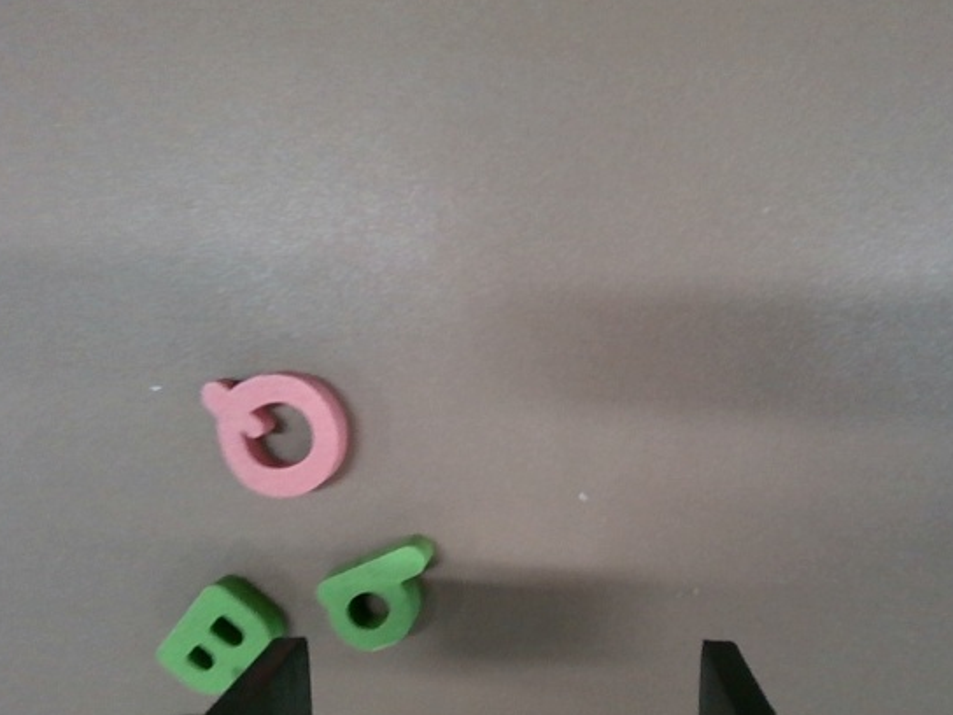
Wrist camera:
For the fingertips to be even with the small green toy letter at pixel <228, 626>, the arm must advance 28 millimetres.
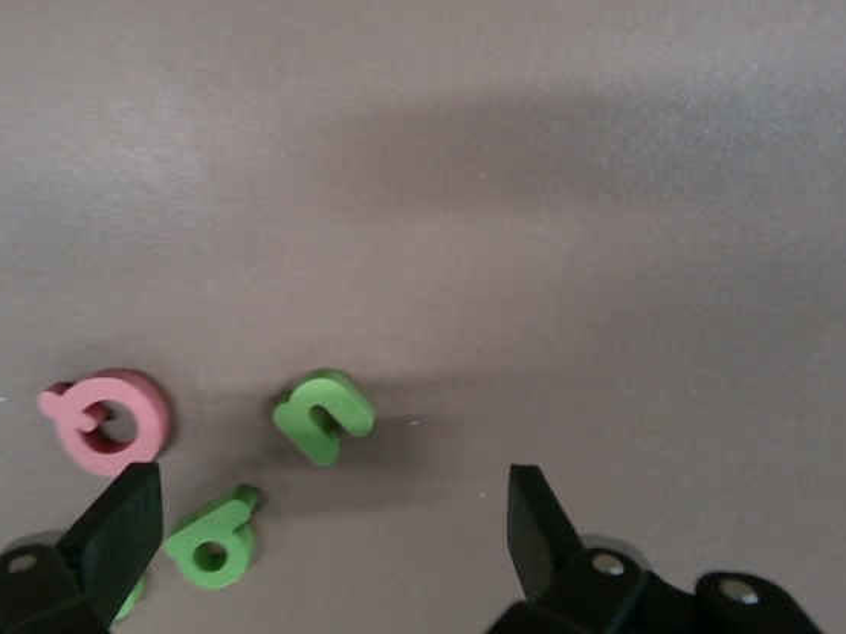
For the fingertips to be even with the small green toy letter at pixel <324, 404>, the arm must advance 14 millimetres.
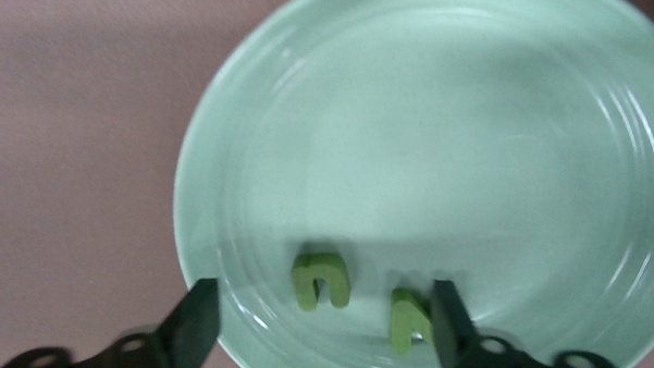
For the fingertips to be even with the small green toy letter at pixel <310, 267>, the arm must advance 17 millimetres.
